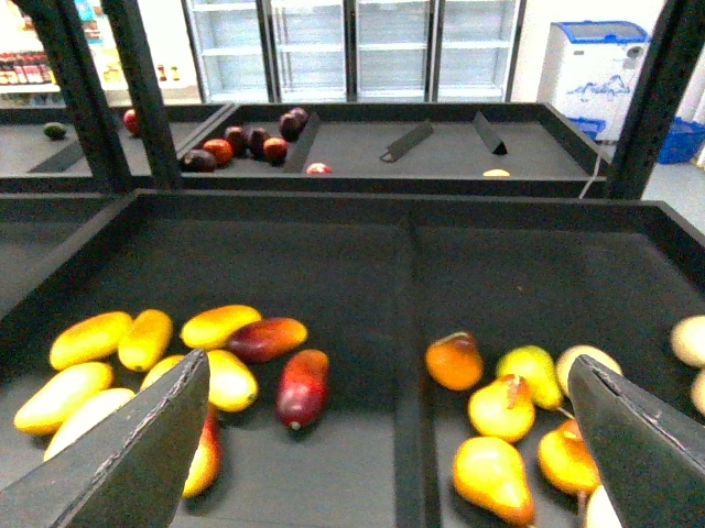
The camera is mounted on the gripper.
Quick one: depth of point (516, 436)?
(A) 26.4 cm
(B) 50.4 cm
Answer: (B)
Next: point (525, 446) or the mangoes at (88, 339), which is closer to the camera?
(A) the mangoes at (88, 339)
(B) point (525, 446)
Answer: (B)
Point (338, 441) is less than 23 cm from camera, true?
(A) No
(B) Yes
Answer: (A)
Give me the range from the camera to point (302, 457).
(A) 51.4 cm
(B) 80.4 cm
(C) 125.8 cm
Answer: (A)
